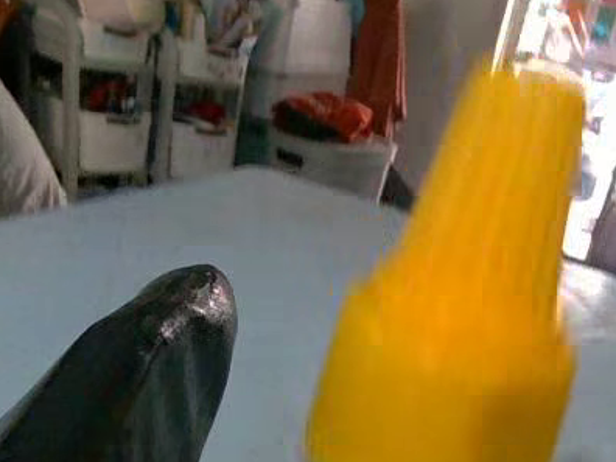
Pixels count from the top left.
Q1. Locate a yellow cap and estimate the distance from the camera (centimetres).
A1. (453, 349), 7.0 cm

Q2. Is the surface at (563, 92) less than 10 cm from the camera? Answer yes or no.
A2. yes

